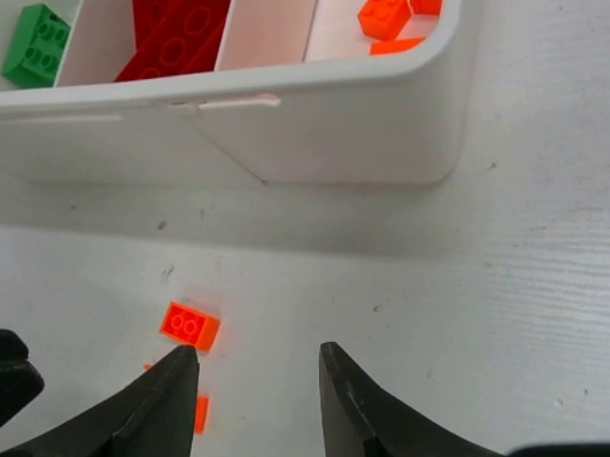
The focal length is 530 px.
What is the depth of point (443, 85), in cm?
14.3
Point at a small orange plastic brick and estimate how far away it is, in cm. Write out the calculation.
Location: (385, 14)
Opposite edges: (366, 2), (403, 26)
Apparent size = sqrt((403 - 366)**2 + (26 - 2)**2) = 44 px
Actual size ~ 1.9 cm
Depth = focal length * actual size / apparent size = 530 * 1.9 / 44 = 22.9 cm
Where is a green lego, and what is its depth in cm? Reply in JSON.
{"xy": [39, 40], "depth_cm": 31.0}
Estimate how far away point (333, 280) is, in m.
0.226
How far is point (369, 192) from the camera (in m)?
0.229
